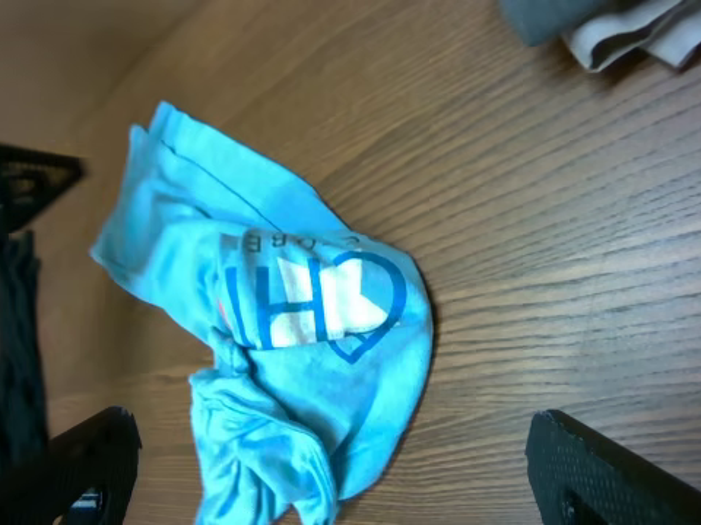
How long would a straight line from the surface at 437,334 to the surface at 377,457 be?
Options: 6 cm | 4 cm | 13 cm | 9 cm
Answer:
9 cm
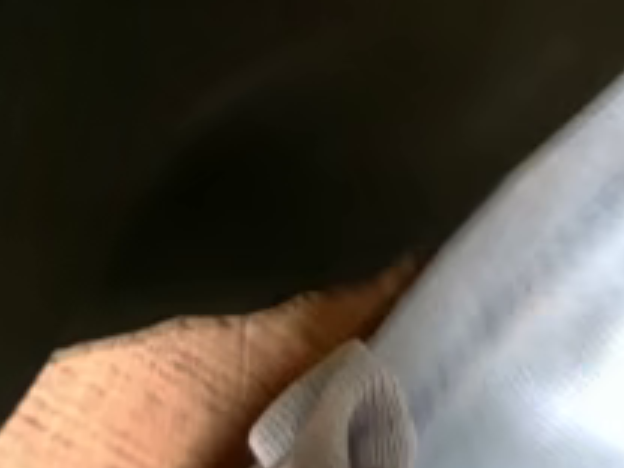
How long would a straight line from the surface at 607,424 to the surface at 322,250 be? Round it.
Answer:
4 cm
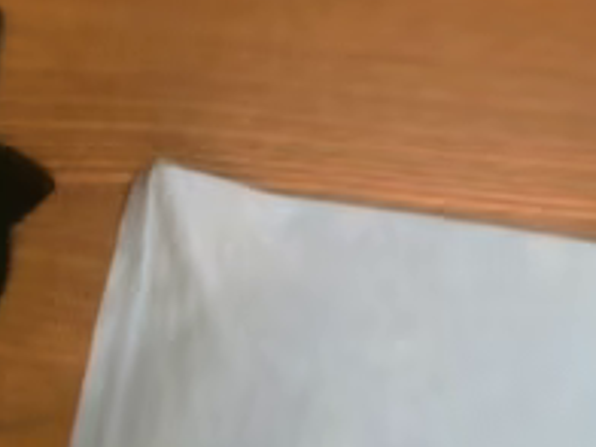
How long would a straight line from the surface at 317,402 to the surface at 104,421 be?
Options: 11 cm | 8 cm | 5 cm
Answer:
8 cm
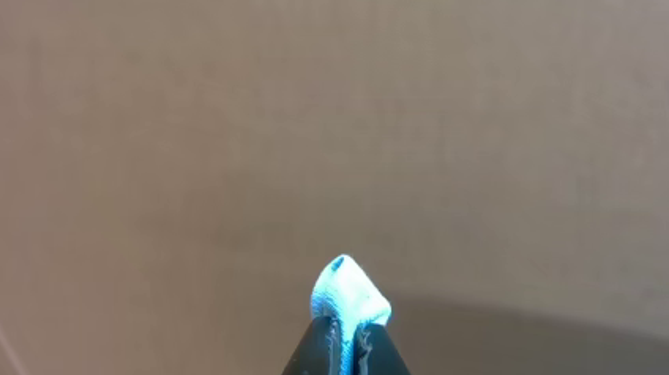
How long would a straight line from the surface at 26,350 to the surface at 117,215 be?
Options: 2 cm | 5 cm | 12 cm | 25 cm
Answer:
25 cm
